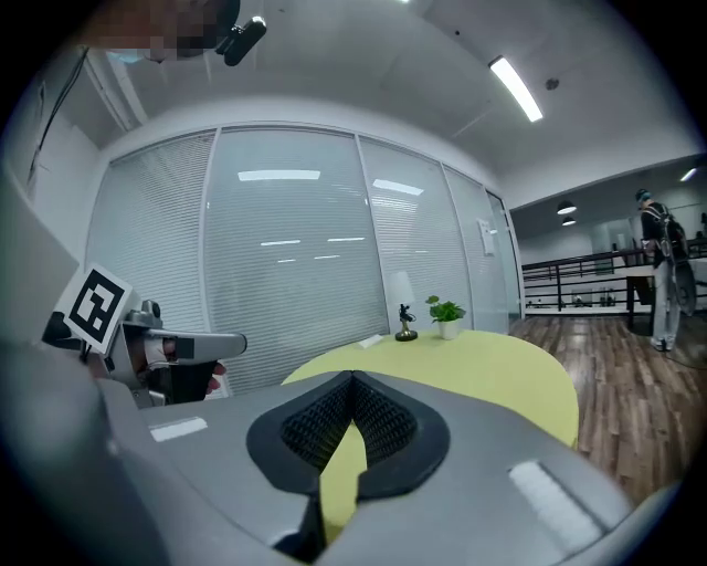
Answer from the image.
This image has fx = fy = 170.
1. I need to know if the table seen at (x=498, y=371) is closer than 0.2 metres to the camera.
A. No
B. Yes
A
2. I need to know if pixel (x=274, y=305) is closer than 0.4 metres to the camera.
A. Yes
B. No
B
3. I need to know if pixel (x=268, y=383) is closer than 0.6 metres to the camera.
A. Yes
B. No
B
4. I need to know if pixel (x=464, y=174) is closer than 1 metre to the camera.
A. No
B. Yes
A
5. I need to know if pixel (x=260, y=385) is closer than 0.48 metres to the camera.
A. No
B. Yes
A
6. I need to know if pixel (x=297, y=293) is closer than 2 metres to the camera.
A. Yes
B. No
A
